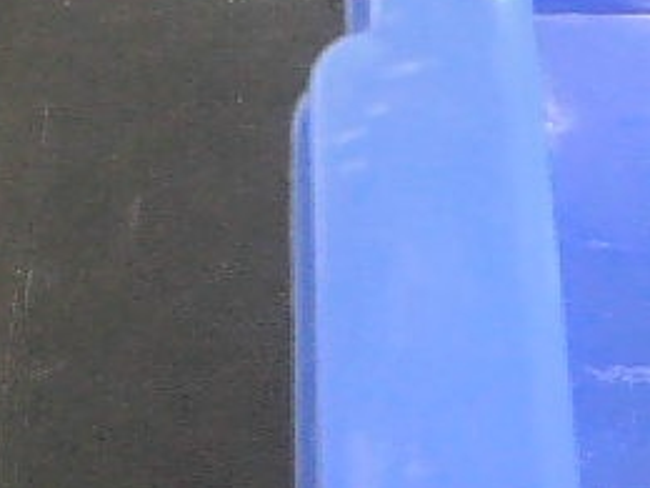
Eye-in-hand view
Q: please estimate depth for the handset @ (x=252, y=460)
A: not in frame
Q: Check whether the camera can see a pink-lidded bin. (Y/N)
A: N
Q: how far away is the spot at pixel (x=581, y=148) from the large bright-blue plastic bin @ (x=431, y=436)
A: 22.4 cm
